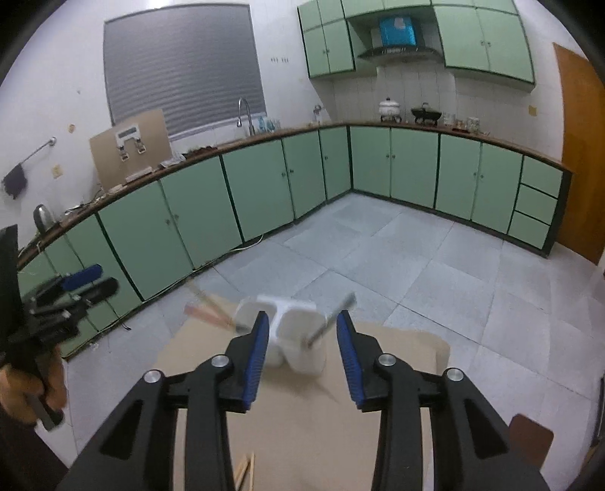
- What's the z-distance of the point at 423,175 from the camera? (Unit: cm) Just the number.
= 173.2
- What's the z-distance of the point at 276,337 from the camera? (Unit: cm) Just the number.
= 32.8
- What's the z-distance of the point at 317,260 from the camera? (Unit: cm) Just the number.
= 152.2
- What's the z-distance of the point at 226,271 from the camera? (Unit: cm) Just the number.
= 154.1
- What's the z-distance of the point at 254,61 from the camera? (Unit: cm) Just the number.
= 159.9
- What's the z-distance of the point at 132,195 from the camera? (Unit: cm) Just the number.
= 103.5
